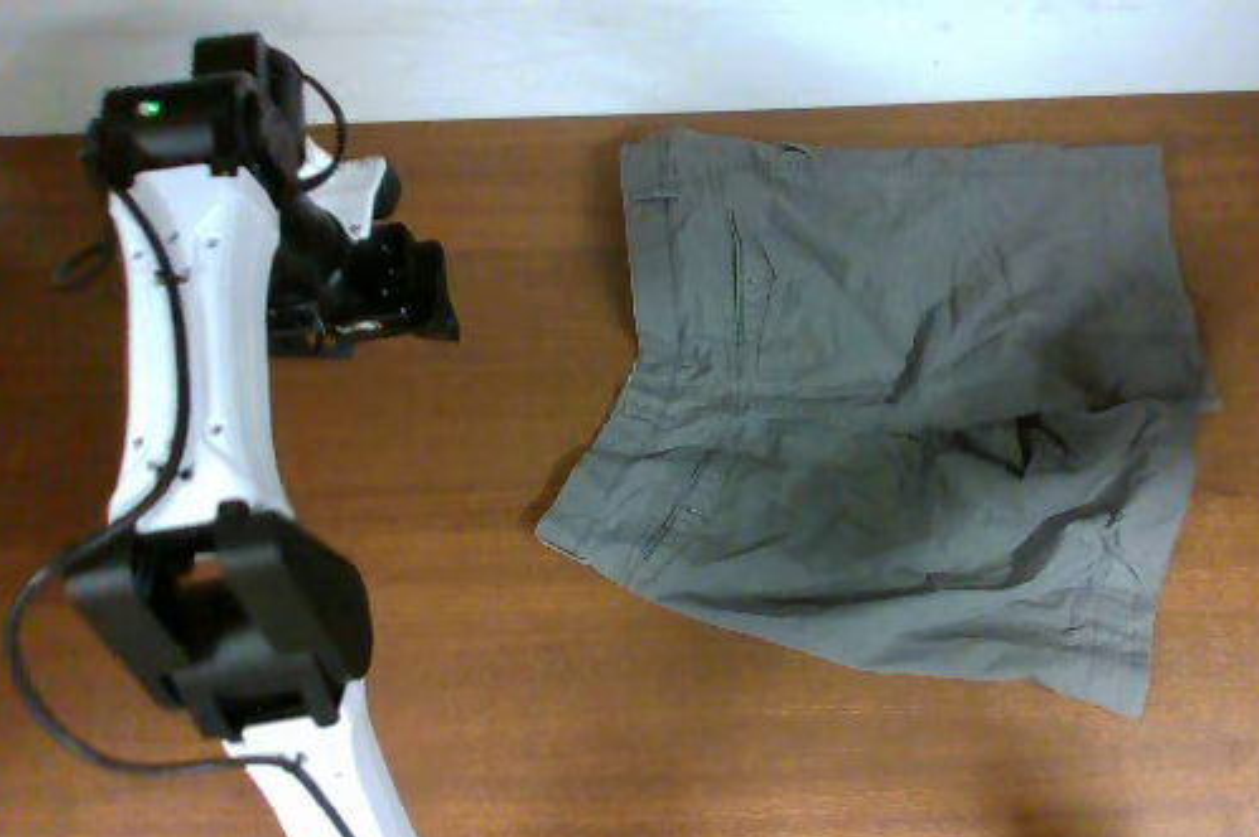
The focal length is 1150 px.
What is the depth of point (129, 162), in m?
0.552
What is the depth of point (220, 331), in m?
0.528
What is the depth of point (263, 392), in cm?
55.4
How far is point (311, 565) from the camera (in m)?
0.523
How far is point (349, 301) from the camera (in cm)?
71.5
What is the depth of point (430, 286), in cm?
74.3
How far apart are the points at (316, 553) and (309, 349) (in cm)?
28.5
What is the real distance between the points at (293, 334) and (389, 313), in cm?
6.6
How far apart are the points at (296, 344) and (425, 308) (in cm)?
9.6
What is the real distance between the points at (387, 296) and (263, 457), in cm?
21.6
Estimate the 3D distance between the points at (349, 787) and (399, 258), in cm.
32.5
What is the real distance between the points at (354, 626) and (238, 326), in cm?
15.4
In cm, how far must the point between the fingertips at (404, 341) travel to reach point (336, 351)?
4.7
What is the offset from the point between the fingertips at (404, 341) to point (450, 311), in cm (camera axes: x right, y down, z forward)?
3.9, -1.9, -2.5
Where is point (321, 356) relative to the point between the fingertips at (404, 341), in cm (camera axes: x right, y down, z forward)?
-4.5, 1.4, -3.9
